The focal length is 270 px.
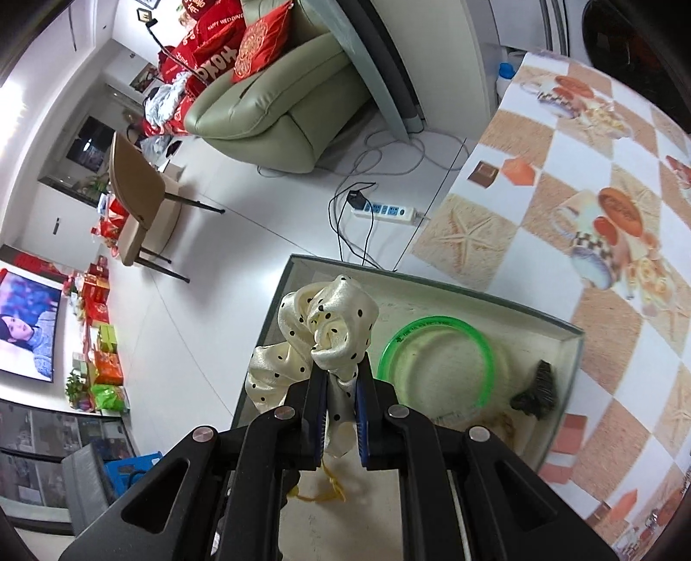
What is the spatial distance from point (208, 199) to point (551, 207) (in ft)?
5.829

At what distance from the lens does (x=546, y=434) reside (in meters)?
0.102

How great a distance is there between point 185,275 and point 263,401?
1.565m

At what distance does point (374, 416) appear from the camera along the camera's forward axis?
7.3 cm

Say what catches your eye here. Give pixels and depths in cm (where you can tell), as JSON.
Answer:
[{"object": "table", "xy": [562, 181]}, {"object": "cream polka-dot scrunchie", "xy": [320, 341], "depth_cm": 9.2}]

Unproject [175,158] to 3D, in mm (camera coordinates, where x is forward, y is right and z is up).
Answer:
(2301, -1844, 1543)

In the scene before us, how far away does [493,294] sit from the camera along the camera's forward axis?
0.160 meters

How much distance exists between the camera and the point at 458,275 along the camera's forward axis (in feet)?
0.571

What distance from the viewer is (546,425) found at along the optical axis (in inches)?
4.20

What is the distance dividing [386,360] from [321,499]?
0.129m

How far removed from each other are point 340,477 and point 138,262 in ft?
4.633

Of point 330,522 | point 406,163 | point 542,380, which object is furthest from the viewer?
point 406,163

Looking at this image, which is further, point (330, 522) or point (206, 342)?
point (206, 342)

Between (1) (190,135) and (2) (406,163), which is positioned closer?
(2) (406,163)

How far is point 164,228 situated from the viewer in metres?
1.595

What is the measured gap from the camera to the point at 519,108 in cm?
16.9

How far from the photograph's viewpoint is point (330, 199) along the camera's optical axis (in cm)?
99.3

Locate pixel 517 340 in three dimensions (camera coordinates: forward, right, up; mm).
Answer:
(141, 114, -29)
